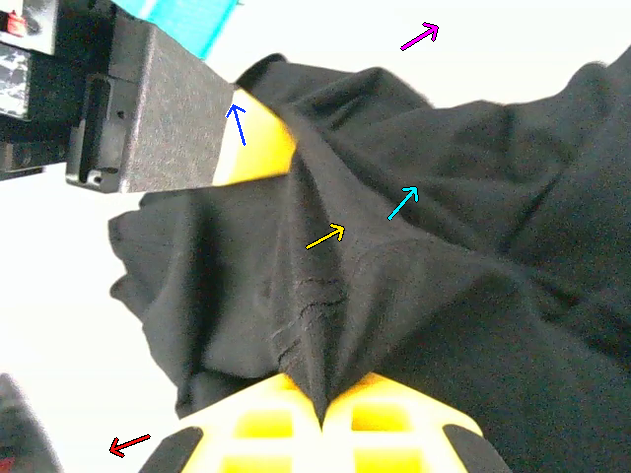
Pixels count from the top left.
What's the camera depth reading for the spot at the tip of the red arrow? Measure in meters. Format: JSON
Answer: {"answer_m": 0.340}
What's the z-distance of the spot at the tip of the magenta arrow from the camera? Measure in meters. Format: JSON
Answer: {"answer_m": 0.346}
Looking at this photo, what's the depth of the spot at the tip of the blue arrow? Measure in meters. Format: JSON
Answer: {"answer_m": 0.138}
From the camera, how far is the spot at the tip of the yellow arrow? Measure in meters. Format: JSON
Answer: {"answer_m": 0.104}
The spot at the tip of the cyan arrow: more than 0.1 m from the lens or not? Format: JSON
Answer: {"answer": true}
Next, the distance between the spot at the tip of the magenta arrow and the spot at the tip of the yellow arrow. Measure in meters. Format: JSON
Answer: {"answer_m": 0.323}
